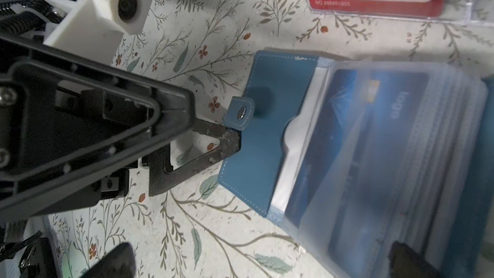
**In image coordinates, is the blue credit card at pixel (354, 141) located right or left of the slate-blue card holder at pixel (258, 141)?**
Right.

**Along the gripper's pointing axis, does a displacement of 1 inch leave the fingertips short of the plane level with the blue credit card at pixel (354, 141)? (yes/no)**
Yes.

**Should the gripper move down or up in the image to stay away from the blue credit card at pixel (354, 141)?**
Down.

